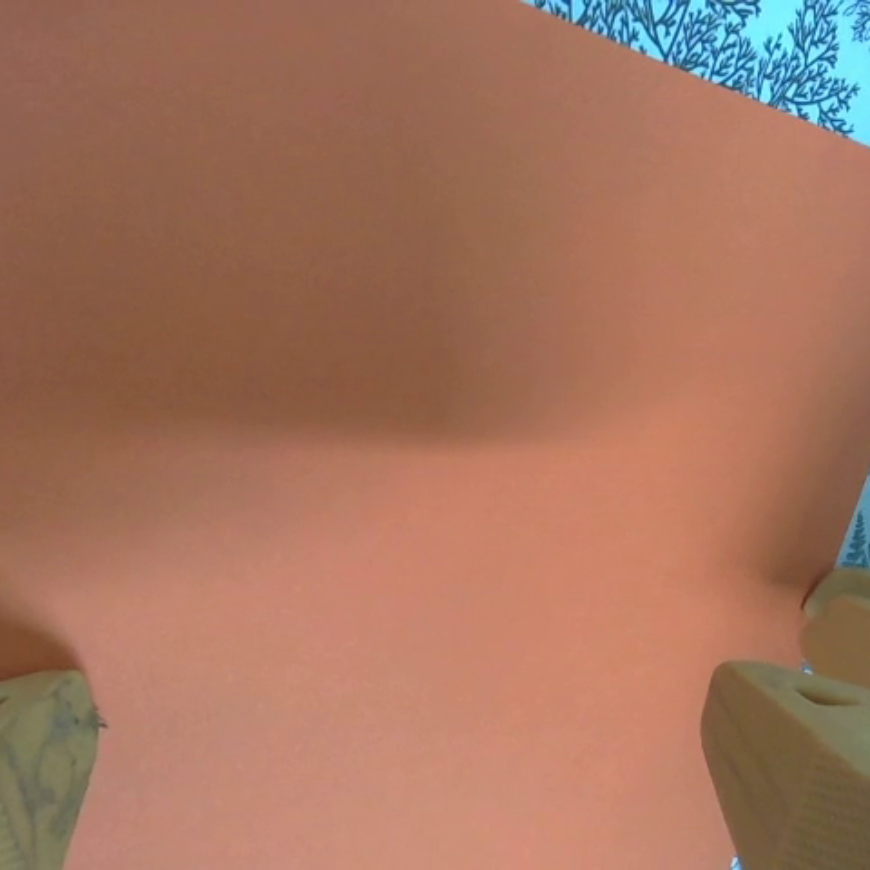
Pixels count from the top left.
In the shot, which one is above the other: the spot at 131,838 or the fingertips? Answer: the fingertips
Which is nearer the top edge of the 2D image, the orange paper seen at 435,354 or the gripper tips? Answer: the orange paper seen at 435,354
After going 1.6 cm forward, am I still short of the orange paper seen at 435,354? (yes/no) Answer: yes
